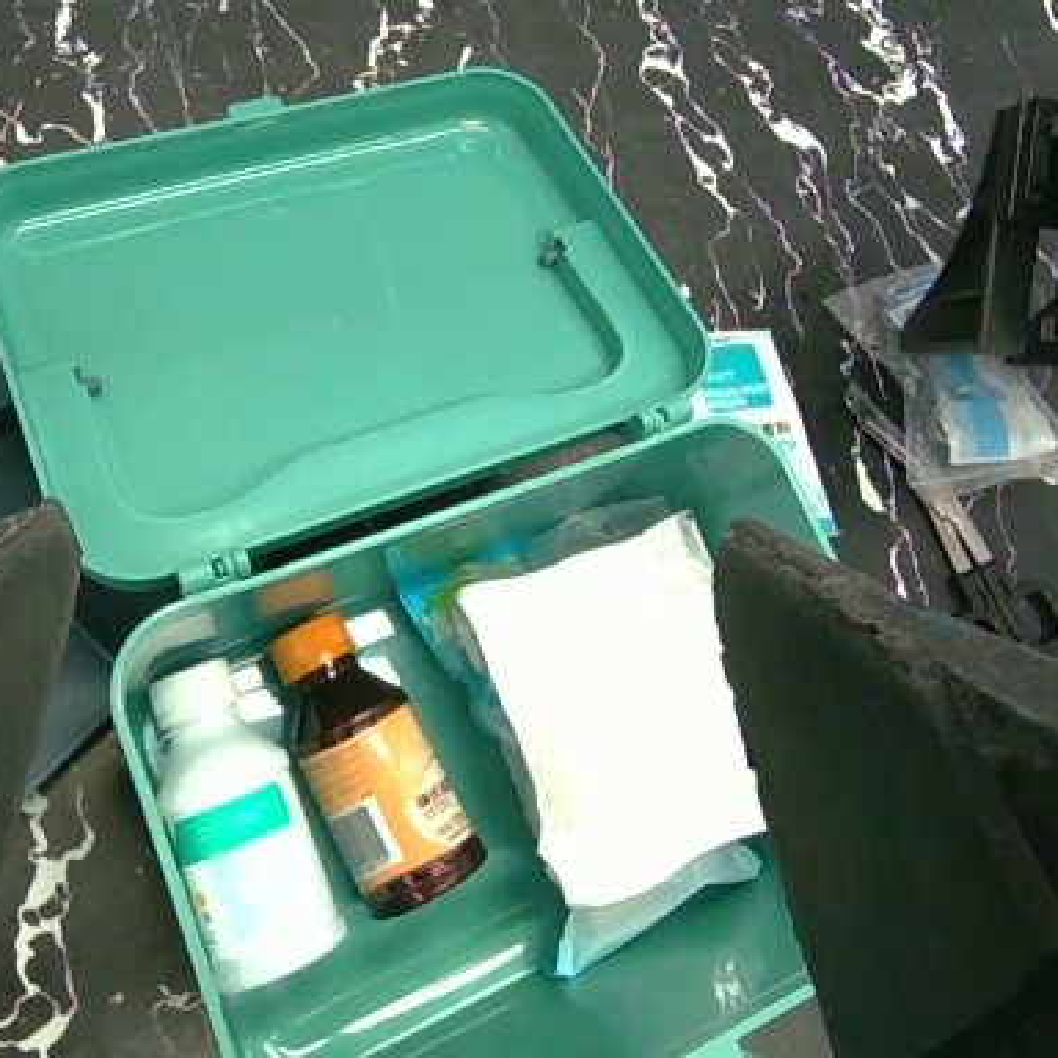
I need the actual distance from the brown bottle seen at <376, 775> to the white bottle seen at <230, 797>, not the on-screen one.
4.7 cm.
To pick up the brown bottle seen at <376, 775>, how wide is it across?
4.1 cm.
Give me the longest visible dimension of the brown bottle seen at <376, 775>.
9.7 cm.
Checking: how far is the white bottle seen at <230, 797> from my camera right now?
34.0 cm.
